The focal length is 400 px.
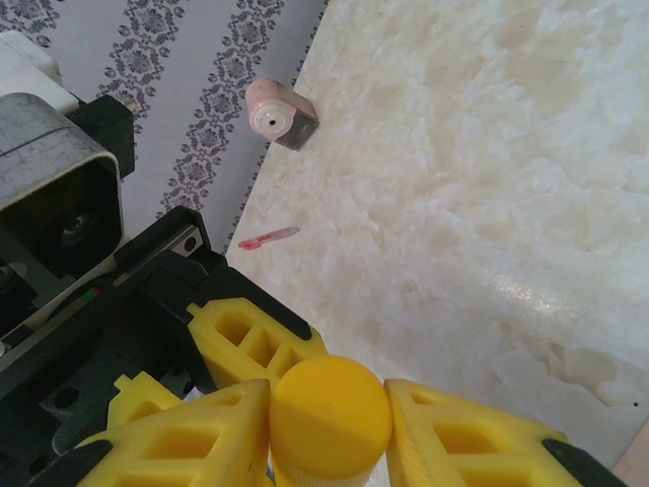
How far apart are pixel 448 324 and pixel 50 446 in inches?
10.91

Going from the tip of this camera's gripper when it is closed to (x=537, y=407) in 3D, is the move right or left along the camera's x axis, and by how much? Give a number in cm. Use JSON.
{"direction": "right", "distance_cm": 14.0}

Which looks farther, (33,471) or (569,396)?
(569,396)

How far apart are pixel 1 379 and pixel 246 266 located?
49.7cm

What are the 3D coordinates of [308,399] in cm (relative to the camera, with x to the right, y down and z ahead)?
(-0.3, 3.1, 8.2)

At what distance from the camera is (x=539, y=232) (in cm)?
28.5

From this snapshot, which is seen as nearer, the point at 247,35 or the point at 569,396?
the point at 569,396

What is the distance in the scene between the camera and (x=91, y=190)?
88 millimetres

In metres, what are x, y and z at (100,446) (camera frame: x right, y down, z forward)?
(-0.035, 0.031, 0.062)

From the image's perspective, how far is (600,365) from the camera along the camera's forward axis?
0.786ft

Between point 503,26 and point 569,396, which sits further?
point 503,26

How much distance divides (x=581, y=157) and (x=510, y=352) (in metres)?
0.14

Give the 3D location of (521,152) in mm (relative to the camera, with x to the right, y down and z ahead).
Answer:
(154, -74, 310)

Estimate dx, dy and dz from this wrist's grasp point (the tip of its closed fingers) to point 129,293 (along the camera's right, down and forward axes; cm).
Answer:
(-6.3, -2.1, 3.4)

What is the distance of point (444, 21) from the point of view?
1.334ft

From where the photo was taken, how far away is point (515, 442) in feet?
0.21

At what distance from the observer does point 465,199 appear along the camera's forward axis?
340 mm

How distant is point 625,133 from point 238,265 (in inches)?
19.67

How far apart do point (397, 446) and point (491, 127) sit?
320 millimetres

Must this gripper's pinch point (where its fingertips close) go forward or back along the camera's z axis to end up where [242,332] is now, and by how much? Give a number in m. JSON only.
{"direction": "forward", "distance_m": 0.038}

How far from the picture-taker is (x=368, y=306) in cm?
39.4

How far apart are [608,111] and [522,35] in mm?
112

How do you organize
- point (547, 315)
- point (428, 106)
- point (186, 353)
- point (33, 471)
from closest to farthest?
point (33, 471)
point (186, 353)
point (547, 315)
point (428, 106)

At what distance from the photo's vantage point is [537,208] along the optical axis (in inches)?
11.45

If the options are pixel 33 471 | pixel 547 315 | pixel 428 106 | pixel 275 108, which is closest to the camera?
pixel 33 471

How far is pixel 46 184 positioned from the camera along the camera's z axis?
7.3 cm

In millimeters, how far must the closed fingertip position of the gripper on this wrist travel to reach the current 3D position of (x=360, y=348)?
305
